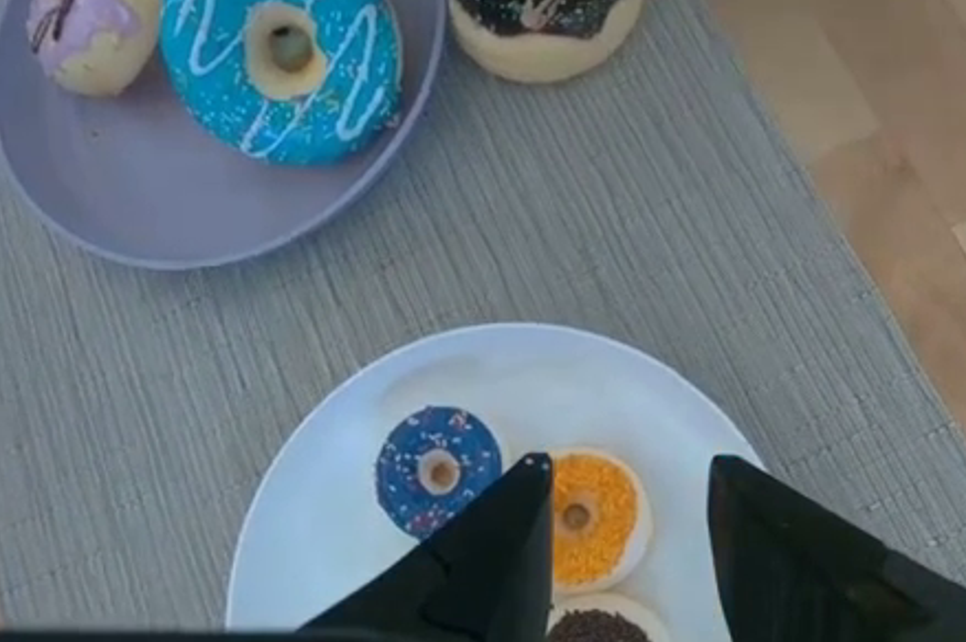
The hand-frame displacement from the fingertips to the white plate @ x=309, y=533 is 0.107 metres left, 0.088 metres down and 0.128 metres forward.
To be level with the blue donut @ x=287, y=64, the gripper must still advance 0.192 metres.
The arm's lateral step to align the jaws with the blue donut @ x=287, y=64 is 0.117 metres left.
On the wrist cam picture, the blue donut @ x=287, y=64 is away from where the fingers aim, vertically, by 0.074 metres up.
